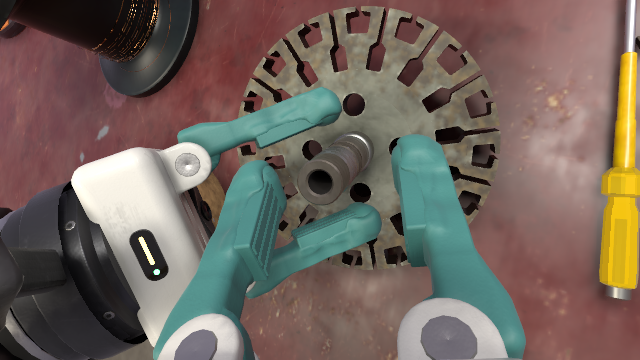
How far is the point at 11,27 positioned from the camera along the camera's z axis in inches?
20.48

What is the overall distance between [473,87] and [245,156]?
144 millimetres

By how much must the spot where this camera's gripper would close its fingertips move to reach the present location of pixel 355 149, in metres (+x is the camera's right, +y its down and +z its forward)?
(0.012, -0.013, 0.043)

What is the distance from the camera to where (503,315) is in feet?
0.20

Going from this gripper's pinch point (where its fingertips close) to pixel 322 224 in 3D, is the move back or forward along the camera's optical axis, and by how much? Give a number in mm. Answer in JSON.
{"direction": "forward", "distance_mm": 31}

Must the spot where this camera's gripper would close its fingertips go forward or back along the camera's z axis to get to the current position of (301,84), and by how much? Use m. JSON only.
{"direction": "forward", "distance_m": 0.082}

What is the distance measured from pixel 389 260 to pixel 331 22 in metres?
0.15

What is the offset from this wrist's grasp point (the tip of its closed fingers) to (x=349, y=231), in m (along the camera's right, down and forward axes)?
(0.008, 0.025, 0.029)

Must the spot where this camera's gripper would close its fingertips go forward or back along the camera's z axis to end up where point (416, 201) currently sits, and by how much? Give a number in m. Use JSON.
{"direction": "back", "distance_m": 0.032}

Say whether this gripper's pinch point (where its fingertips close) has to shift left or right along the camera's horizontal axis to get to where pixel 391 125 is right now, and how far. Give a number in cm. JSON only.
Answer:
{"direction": "right", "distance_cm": 3.6}

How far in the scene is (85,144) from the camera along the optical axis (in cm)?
42.5

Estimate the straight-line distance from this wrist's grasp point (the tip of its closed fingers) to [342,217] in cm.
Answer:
3.7

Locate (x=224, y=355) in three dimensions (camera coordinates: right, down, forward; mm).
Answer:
(-19, 35, 68)

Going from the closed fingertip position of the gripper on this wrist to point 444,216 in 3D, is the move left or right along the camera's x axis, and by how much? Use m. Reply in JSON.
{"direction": "right", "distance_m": 0.025}

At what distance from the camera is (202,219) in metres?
0.17

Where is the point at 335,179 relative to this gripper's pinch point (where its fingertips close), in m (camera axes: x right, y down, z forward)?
(0.000, 0.001, 0.007)

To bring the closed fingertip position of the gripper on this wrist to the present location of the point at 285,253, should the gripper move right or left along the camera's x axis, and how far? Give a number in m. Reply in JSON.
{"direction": "left", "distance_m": 0.021}

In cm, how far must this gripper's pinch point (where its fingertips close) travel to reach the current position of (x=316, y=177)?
2.3

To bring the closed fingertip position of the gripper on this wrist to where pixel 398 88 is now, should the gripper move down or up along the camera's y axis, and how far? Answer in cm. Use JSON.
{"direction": "up", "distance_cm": 5.0}
